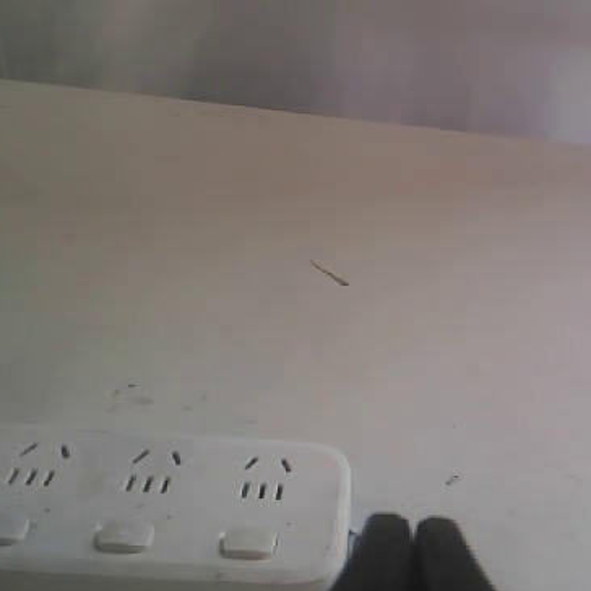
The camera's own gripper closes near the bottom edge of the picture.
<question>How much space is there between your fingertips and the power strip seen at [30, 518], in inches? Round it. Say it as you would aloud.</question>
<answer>Eight inches</answer>
